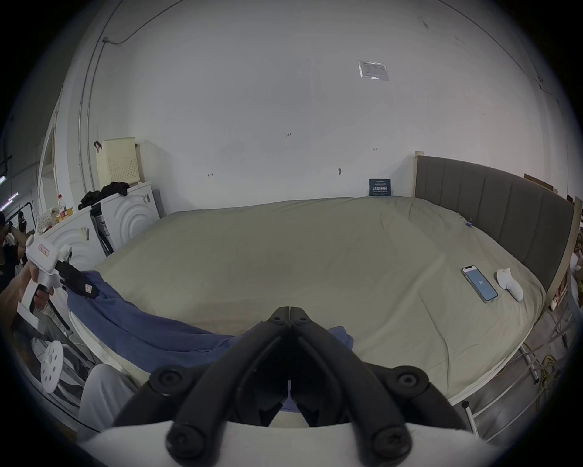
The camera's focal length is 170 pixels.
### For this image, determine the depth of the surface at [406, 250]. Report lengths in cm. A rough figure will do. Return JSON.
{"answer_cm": 48}

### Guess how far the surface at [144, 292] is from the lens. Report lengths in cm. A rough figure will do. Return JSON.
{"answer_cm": 40}

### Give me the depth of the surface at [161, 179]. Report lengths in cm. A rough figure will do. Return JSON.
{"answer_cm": 125}

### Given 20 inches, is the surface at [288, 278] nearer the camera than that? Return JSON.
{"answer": true}

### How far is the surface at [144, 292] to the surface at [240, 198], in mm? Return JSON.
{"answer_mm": 1002}

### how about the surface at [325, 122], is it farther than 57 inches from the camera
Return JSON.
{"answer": false}

